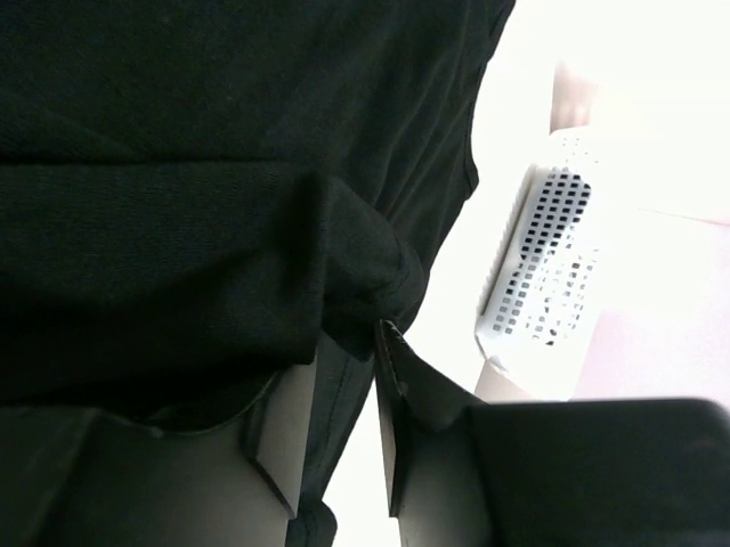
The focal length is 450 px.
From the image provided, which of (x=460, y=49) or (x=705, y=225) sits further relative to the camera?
(x=705, y=225)

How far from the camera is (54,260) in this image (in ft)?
0.254

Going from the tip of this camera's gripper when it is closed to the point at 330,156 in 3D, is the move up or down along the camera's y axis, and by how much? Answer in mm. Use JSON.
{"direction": "up", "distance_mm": 57}

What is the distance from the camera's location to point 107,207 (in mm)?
83

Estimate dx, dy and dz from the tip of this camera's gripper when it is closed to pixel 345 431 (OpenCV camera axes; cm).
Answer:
(-0.1, 5.6, 6.3)

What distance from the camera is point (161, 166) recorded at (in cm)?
9.1

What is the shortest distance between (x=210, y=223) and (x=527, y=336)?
407 mm

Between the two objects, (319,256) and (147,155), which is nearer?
(147,155)

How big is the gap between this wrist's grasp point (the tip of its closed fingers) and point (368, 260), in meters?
0.026

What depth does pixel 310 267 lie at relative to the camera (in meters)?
0.124

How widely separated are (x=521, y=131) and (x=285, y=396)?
0.382 meters

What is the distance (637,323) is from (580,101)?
1.068 feet

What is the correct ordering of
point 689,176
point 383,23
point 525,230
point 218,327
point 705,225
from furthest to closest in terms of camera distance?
point 705,225 > point 689,176 > point 525,230 > point 383,23 > point 218,327

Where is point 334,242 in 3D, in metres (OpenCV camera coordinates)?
(-0.007, -0.011, 0.135)

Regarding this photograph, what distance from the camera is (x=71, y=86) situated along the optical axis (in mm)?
76

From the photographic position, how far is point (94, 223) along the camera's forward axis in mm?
82

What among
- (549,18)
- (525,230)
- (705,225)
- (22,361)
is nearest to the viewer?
(22,361)

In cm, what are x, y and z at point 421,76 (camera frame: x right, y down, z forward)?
(2.6, -8.2, 17.8)

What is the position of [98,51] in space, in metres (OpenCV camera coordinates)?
(-0.046, -0.041, 0.078)

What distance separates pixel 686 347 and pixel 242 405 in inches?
27.76

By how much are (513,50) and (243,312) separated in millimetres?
288

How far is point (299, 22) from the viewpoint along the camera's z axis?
0.119 meters

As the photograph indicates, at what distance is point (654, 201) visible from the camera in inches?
25.25

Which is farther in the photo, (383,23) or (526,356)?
(526,356)

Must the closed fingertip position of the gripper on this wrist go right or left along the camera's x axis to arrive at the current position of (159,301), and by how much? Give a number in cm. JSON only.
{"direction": "left", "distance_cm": 3.9}

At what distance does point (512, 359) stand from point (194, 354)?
424 millimetres

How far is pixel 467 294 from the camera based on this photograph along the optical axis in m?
0.396
